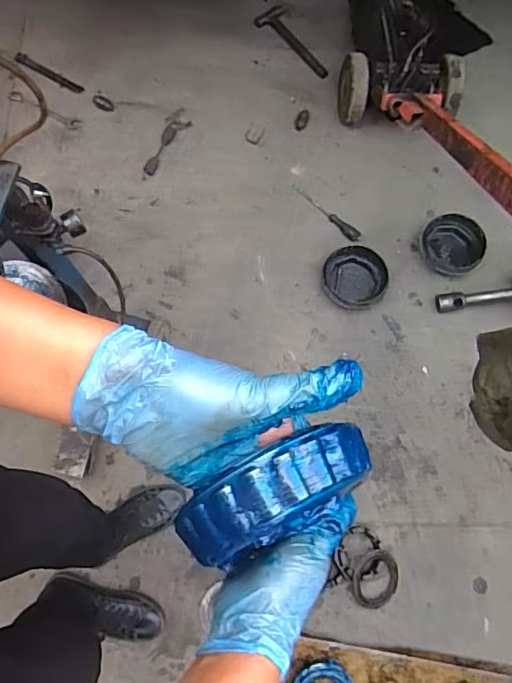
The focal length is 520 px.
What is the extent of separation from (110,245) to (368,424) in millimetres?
811

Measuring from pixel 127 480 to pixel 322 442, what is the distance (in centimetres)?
99.4

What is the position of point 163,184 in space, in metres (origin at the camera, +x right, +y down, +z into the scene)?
(-0.257, -0.438, 1.463)

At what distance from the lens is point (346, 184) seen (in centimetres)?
146.7

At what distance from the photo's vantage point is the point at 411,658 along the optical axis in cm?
112.9

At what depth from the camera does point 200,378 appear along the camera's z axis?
290 millimetres

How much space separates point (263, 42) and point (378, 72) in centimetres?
43.4

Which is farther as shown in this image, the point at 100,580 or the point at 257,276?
the point at 257,276

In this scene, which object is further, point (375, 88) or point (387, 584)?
point (375, 88)

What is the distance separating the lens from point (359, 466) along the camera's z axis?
0.327 m

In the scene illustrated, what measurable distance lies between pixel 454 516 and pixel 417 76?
43.70 inches

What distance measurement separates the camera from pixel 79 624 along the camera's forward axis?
0.782 metres

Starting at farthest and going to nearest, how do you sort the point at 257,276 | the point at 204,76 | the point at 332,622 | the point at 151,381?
the point at 204,76 → the point at 257,276 → the point at 332,622 → the point at 151,381

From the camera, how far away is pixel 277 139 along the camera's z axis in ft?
4.872

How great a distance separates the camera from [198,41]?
158.9 cm

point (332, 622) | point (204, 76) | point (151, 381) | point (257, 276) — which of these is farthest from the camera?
point (204, 76)

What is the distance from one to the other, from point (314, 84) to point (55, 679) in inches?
60.27

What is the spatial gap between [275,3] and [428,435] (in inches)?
52.90

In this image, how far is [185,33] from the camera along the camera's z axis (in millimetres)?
1611

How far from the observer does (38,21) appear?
5.363 ft

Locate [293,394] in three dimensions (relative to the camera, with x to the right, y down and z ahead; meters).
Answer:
(0.021, 0.029, 0.289)

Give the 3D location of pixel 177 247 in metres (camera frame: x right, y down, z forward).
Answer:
(-0.207, -0.250, 1.393)

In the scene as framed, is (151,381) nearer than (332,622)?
Yes
